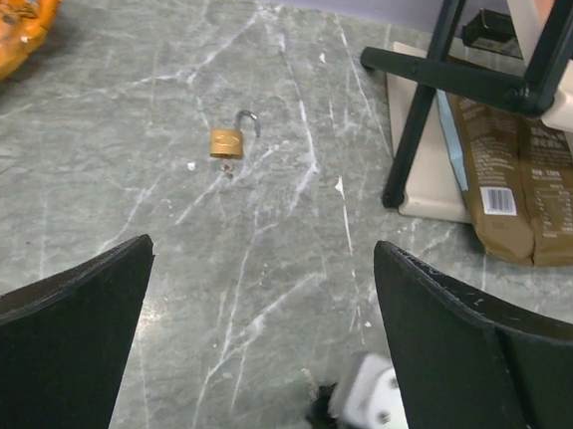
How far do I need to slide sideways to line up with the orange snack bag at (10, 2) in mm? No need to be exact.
Left by 281 millimeters
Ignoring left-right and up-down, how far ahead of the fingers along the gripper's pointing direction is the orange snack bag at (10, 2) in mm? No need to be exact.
337 millimeters
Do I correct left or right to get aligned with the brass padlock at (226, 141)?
Left
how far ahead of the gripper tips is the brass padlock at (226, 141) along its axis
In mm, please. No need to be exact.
253 millimeters
